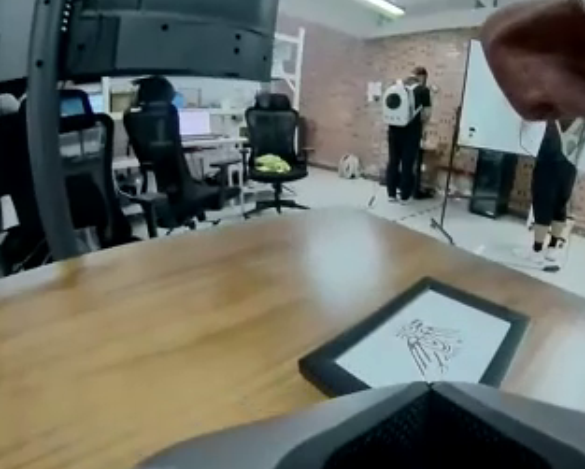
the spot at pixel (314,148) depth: 5.369 m
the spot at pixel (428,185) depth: 3.533 m
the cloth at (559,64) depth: 0.085 m
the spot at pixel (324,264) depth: 0.321 m
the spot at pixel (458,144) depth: 1.877 m
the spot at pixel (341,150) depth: 4.844 m
